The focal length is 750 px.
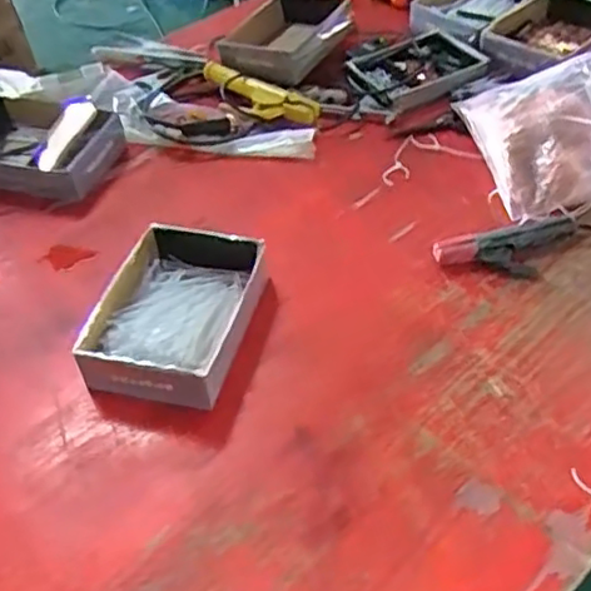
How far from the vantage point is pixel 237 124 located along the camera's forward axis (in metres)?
1.322

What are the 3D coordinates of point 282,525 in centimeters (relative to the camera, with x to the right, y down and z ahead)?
(-1.4, 24.5, 80.2)

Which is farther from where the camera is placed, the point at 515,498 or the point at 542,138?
the point at 542,138

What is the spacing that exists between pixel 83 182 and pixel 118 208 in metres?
0.069

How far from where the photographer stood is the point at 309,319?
1019mm

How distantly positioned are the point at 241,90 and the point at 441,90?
1.195ft

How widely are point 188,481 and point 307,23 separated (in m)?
1.031

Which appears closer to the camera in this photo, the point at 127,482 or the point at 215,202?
the point at 127,482

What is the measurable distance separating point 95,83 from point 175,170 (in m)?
0.275

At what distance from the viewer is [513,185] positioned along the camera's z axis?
110.5 cm

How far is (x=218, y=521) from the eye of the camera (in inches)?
31.81

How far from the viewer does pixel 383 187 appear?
119.8 cm

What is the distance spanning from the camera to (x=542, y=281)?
1024mm

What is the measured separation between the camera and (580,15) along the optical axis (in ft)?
5.036

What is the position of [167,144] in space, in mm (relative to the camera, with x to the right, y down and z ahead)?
(-218, -256, 1271)

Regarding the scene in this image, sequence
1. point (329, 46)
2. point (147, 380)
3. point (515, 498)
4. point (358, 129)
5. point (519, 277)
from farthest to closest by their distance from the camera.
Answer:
1. point (329, 46)
2. point (358, 129)
3. point (519, 277)
4. point (147, 380)
5. point (515, 498)

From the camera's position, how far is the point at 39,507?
834 mm

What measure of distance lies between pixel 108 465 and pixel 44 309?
11.18 inches

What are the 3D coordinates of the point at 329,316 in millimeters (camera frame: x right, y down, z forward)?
(47, 28, 1021)

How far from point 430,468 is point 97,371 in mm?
412

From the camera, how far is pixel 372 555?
77.3 centimetres

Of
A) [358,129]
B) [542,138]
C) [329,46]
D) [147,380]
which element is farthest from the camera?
[329,46]
